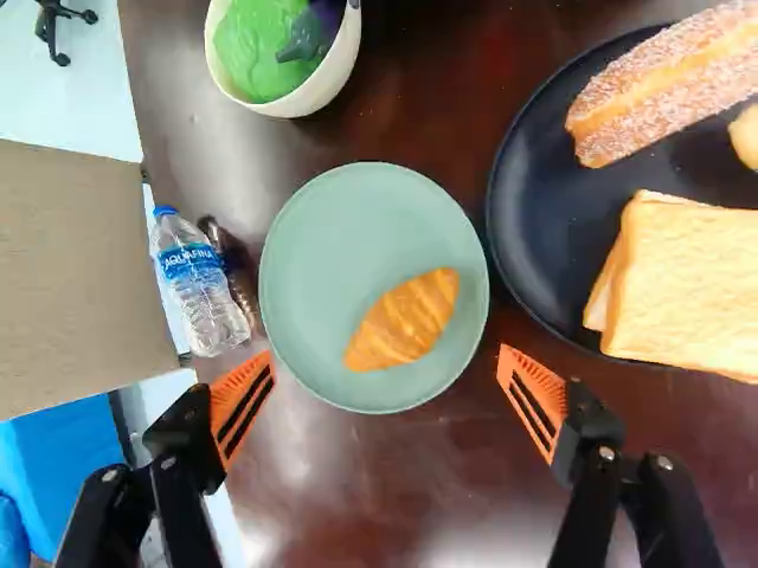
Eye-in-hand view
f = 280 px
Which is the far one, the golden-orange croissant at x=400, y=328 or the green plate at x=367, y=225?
the green plate
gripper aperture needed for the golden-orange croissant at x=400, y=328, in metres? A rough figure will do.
about 0.06m
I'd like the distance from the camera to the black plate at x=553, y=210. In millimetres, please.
about 238mm
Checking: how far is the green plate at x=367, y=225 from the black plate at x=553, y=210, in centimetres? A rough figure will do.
about 17cm
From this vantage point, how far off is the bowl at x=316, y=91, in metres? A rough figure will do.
about 0.26m
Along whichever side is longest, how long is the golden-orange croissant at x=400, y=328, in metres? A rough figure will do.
about 0.12m
